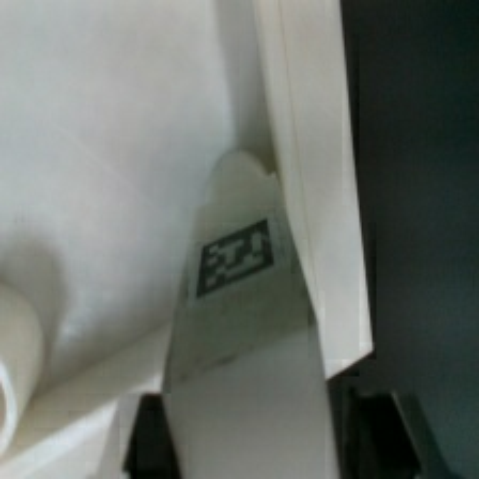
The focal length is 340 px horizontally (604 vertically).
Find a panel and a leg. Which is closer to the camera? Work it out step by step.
Panel: at (107, 150), depth ≈ 14.5 cm
Leg: at (240, 300), depth ≈ 6.9 cm
Depths: 6.9 < 14.5
Closer: leg
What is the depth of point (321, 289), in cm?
13.7
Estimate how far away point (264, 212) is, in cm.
9.2
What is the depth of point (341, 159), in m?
0.128
